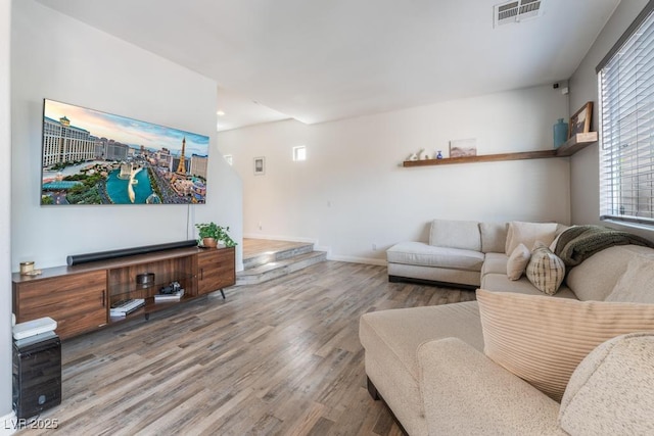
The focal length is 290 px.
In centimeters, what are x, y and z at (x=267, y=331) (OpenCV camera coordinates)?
(-53, 101, 258)

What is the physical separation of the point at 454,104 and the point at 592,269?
3350 mm

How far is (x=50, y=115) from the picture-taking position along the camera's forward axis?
223cm

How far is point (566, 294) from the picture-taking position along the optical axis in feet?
6.92

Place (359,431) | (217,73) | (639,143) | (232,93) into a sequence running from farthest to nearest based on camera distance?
1. (232,93)
2. (217,73)
3. (639,143)
4. (359,431)

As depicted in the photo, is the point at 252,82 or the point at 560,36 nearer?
the point at 560,36

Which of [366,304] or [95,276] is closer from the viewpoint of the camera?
[95,276]

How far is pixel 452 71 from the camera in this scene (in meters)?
3.53

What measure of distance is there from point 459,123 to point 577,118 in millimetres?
1505

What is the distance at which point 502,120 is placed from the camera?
4230 millimetres

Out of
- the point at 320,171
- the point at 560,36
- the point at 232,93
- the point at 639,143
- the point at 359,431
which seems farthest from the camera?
the point at 320,171

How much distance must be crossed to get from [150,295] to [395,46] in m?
3.54

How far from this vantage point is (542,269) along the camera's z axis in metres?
2.23

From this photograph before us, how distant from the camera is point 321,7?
2.35 m

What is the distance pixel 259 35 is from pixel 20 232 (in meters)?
2.56

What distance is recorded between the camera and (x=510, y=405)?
2.39 feet

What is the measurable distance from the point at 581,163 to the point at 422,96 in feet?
7.14

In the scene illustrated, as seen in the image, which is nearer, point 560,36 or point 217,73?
point 560,36

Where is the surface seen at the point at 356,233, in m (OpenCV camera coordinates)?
(0.55, 0.29, 5.49)

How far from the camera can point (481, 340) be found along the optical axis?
1382 millimetres

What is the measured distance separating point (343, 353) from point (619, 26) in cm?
345

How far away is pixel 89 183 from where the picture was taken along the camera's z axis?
2.51 m

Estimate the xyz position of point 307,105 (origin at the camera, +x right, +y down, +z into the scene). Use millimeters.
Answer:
(-324, -1825, 4699)
